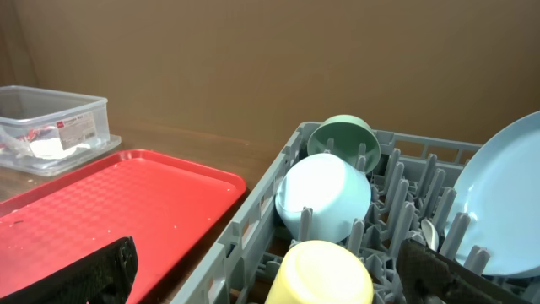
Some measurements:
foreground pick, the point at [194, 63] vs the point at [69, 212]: The point at [69, 212]
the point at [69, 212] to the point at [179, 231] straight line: 7 in
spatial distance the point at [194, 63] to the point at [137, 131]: 9 in
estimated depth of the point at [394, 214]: 14 in
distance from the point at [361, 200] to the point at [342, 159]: 7 in
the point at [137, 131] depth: 28 in
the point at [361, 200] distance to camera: 12 in
